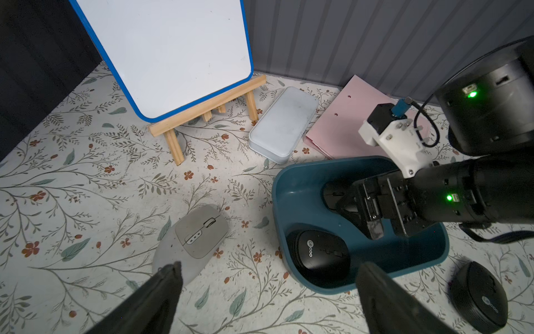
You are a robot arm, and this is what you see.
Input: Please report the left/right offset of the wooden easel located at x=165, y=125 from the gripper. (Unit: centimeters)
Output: Roughly 14.6 centimeters to the left.
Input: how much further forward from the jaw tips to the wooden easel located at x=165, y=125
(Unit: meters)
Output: That'd be 0.205 meters.
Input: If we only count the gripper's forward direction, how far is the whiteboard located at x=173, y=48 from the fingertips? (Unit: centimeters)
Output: 23.6 centimeters ahead.
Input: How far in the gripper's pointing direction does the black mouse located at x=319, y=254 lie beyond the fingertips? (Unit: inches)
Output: Close to 4.6 inches.
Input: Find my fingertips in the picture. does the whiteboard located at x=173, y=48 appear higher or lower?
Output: The whiteboard located at x=173, y=48 is higher in the picture.
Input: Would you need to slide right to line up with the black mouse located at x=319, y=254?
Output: Yep.
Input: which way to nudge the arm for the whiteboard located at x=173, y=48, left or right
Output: Left for the whiteboard located at x=173, y=48.
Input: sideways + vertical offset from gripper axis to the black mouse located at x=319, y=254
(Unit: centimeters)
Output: The gripper should go 7.4 centimeters to the right and 12.8 centimeters down.
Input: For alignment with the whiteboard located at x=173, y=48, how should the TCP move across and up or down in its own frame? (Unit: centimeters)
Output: In the gripper frame, pointing the fingers straight at the whiteboard located at x=173, y=48 calls for a shift of 12.8 centimeters to the left and 10.9 centimeters up.
